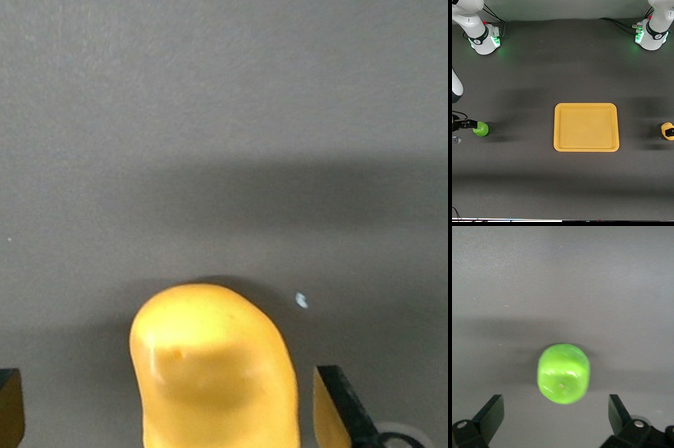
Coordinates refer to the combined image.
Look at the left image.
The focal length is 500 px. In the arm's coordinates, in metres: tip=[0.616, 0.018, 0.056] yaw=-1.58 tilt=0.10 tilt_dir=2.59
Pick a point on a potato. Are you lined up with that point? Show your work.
Potato: pixel (214, 399)
Going straight down, the gripper lands at: (174, 379)
Offset right in the picture ≈ 0.014 m
Offset up in the picture ≈ -0.007 m
Picture right, in the arm's axes = (cos(yaw), sin(yaw)) = (cos(-1.58), sin(-1.58)) = (-0.009, -1.000)
Picture up, in the arm's axes = (-sin(yaw), cos(yaw)) = (1.000, -0.009)
Move = offset right * picture right + offset up * picture up = 0.014 * (-0.009, -1.000) + (-0.007) * (1.000, -0.009) = (-0.007, -0.014) m
New position = tip + move = (0.616, 0.018) + (-0.007, -0.014) = (0.609, 0.004) m
Length of the move = sqrt((-0.007)^2 + (-0.014)^2) = 0.016 m
Lined up (within 0.02 m)? 0.016 < 0.02, so yes
